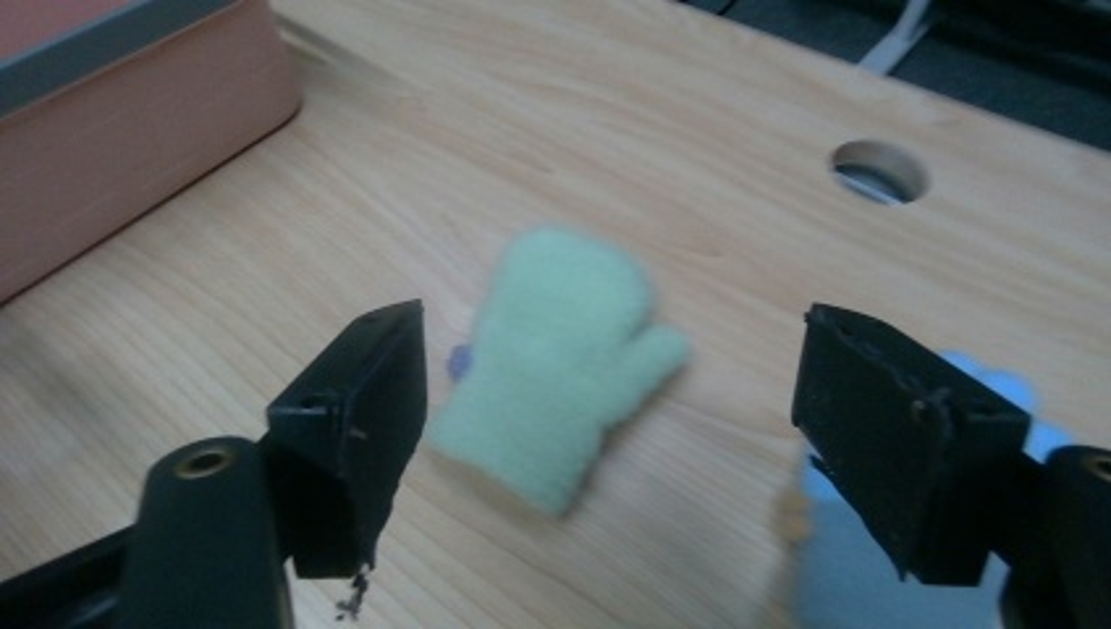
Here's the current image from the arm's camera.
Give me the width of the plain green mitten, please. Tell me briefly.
Around 0.071 m, I'd say.
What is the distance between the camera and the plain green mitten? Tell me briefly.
Approximately 0.217 m.
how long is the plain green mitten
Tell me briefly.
0.103 m, roughly.
